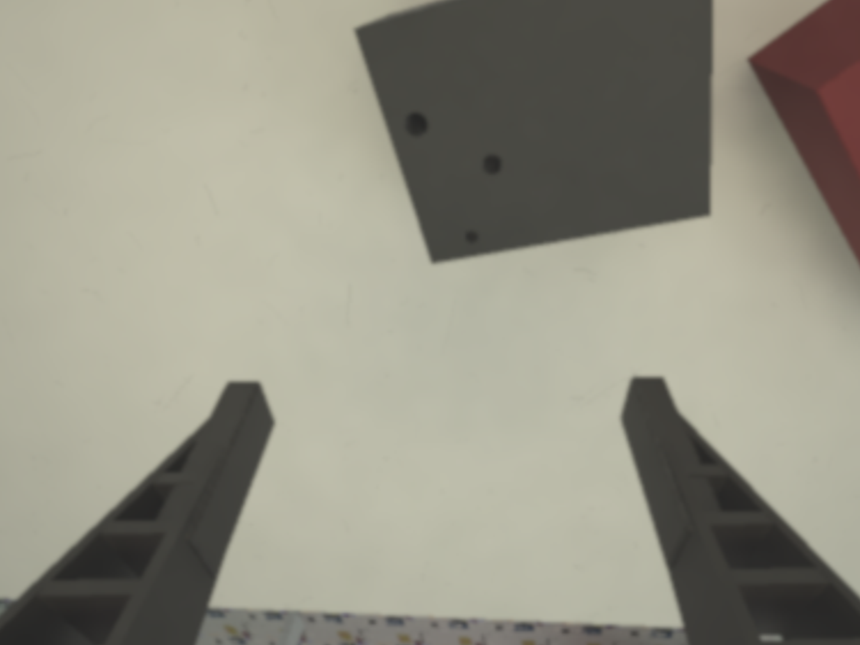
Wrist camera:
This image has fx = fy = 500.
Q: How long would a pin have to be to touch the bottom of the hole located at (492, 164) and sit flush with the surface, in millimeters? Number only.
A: 11
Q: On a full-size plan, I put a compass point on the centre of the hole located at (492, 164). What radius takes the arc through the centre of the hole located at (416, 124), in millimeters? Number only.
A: 27
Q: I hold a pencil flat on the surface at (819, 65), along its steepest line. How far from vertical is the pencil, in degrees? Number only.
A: 0
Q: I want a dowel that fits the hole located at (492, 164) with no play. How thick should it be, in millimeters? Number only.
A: 7
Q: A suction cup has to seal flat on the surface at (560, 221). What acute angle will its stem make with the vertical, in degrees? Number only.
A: 0
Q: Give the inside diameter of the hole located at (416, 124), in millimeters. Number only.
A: 8
